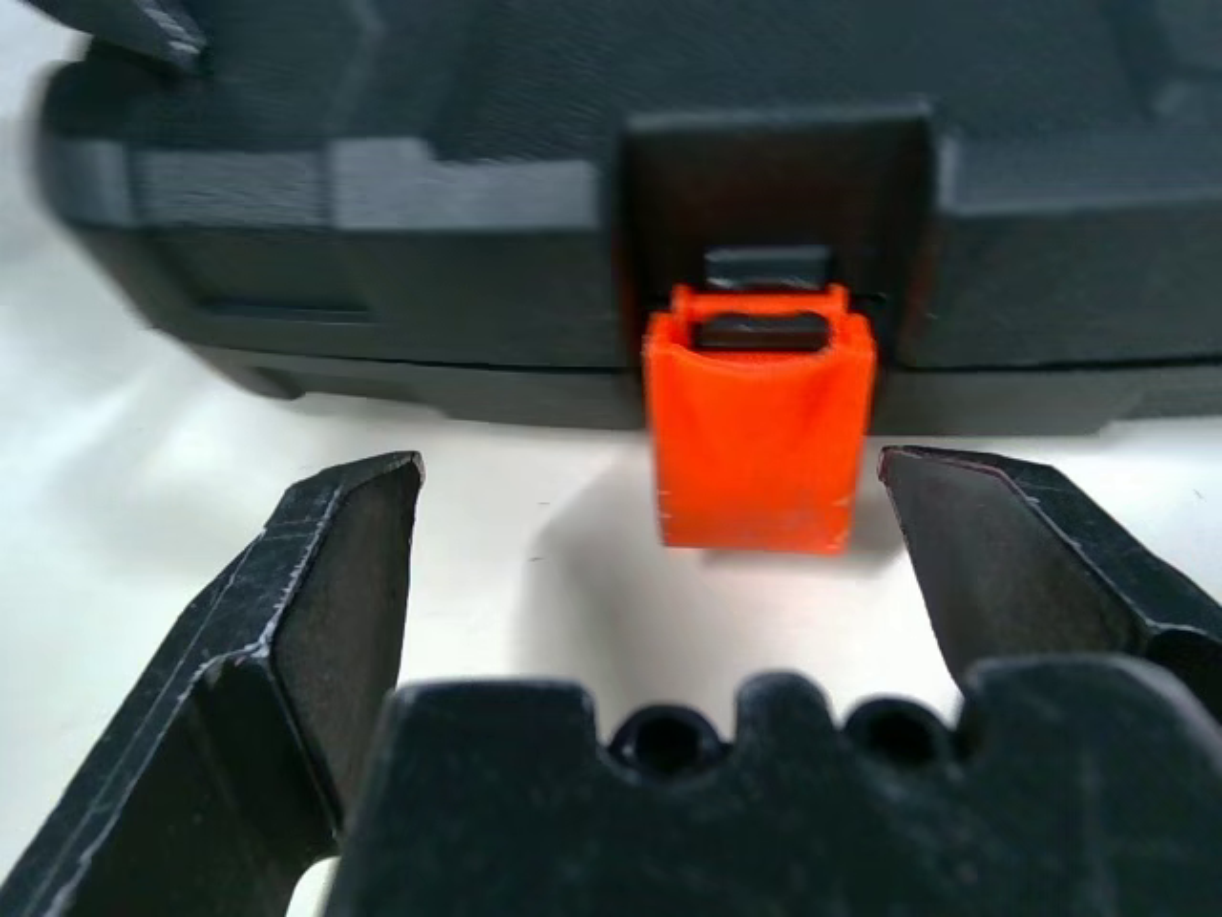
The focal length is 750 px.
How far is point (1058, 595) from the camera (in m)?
0.07
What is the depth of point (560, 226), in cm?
9.2
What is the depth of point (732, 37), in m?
0.10
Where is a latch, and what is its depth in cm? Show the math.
Position in the image: (758, 440)
Edges: (646, 418), (869, 418)
Apparent span = 869 - 646 = 223 px
Actual span ≈ 2.9 cm
Distance = focal length × actual span / apparent span = 750 × 2.9 / 223 = 9.8 cm
